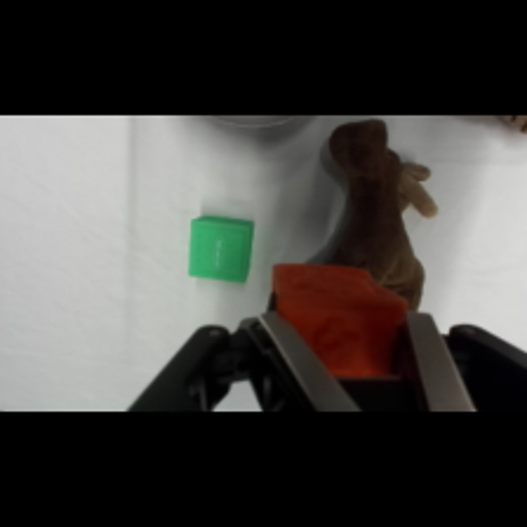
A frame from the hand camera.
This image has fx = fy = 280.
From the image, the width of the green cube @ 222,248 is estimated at 53 mm.
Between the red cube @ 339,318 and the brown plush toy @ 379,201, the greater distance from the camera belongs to the brown plush toy.
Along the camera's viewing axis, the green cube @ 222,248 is 261 mm out.
